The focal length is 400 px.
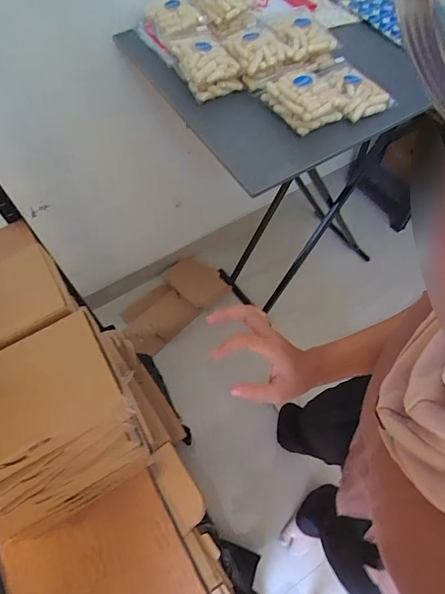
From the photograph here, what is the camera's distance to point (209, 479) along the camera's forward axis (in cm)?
232.8

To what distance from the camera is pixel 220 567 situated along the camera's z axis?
3.270 feet

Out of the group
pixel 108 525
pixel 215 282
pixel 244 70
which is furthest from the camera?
pixel 215 282

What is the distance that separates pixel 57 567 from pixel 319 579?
0.852 meters

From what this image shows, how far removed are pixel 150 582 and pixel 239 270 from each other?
3.657 ft

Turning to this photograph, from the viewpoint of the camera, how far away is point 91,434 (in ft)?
1.215

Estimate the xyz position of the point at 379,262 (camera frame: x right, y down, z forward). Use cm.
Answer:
(66.1, -14.6, 166.2)

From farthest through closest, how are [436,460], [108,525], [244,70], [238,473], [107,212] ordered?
[238,473]
[107,212]
[244,70]
[108,525]
[436,460]

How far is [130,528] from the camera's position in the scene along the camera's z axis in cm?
56.4

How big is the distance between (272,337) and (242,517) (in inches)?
86.98

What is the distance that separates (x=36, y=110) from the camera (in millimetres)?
865

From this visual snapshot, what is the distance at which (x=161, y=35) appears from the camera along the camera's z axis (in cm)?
70.8

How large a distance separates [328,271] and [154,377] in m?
0.820

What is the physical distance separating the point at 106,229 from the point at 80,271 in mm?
177

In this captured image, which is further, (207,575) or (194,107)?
(207,575)

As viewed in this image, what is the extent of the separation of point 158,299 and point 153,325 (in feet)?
0.328

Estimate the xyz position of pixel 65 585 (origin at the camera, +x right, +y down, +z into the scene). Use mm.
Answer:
(-215, 395, 541)

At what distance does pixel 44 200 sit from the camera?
3.465 ft

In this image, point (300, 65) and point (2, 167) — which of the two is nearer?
point (300, 65)

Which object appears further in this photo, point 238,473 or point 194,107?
point 238,473

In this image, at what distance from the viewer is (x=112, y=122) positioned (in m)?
1.012

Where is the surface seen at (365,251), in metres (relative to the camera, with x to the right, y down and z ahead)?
(0.596, -0.188, 1.646)

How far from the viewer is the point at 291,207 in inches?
56.01
